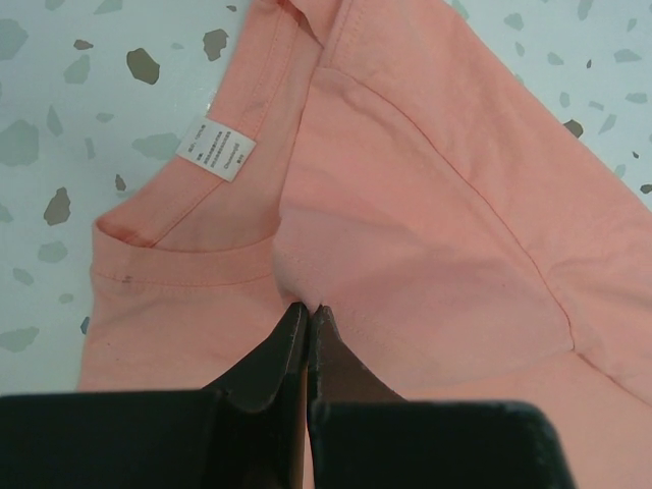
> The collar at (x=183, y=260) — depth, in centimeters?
About 21.8 cm.
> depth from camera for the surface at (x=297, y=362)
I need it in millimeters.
Roughly 92 mm from the viewpoint.
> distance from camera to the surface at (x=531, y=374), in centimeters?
Looks like 25.6 cm.
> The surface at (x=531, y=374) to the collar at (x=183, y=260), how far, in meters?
Close to 0.227 m.
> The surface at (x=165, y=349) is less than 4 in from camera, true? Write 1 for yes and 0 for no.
0
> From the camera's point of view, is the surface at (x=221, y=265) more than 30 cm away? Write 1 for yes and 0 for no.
0
